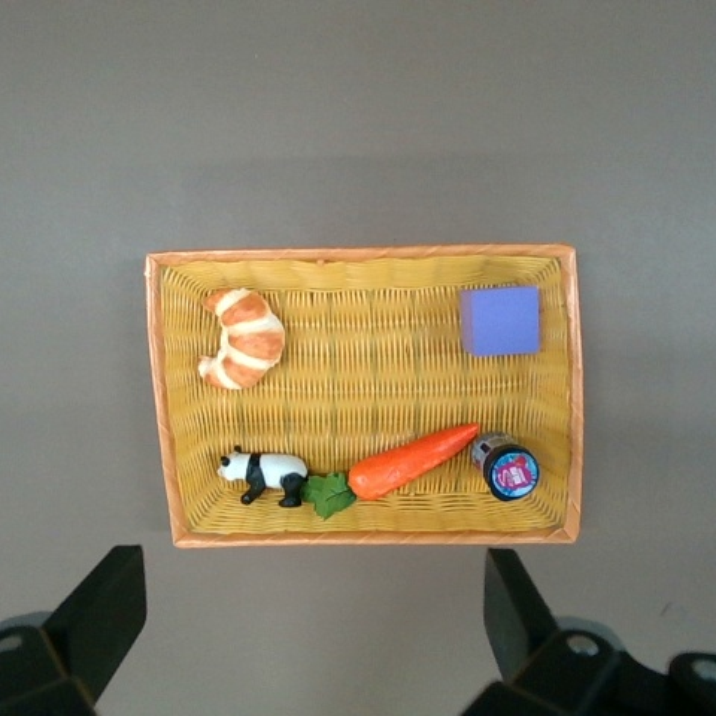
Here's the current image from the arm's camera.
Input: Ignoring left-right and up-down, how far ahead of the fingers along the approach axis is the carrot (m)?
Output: 0.412
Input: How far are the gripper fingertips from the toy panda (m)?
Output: 0.435
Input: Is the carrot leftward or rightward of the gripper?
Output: right
